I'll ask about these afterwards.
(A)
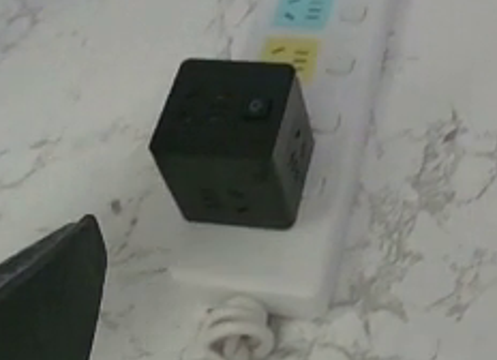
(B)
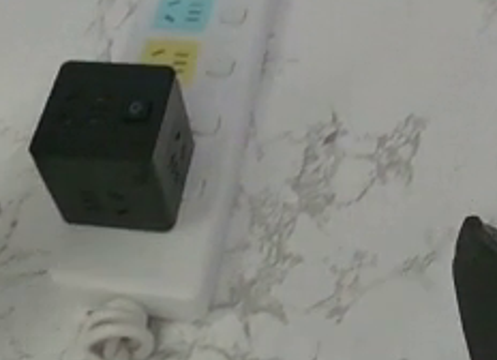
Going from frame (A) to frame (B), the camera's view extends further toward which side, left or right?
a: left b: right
b
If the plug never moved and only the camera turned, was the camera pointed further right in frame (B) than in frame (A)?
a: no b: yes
b
